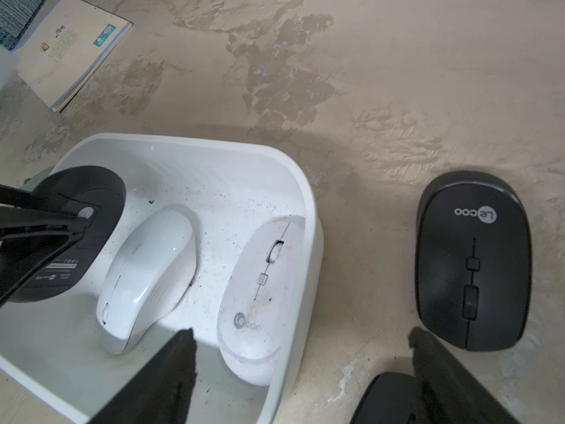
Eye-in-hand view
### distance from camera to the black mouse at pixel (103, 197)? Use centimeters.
20.3

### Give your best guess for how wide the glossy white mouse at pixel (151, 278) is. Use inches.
2.4

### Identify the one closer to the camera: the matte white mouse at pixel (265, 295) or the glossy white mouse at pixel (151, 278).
matte white mouse

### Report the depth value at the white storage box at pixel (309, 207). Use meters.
0.160

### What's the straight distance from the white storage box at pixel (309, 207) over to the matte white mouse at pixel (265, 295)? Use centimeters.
6.7

